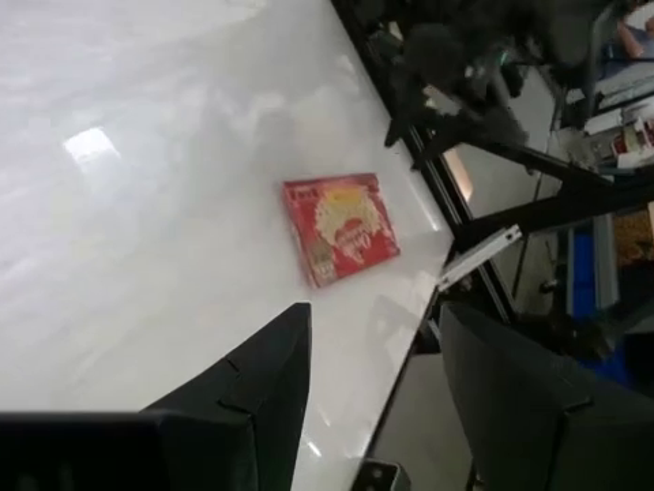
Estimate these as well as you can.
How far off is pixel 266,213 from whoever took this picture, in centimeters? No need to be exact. 41
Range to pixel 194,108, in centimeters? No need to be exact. 37
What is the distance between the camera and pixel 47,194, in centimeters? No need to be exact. 27
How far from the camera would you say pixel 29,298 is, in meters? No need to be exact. 0.25
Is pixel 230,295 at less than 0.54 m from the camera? Yes
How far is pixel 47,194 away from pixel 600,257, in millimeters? 3273
